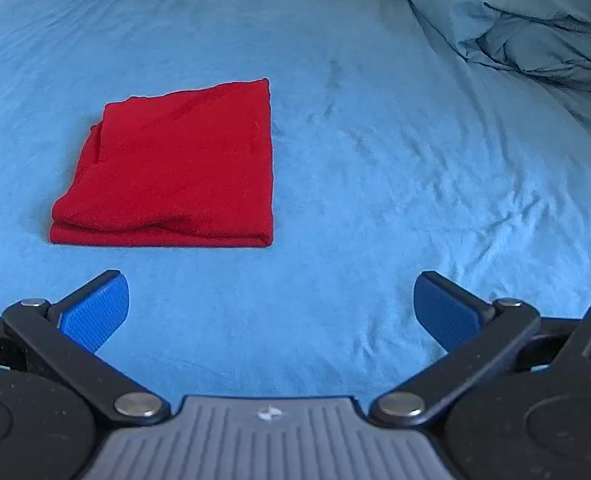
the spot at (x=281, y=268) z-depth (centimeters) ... 45
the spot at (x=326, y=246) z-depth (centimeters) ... 47
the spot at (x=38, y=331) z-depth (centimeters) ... 8
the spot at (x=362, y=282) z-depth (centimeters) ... 44
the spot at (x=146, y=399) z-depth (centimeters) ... 6
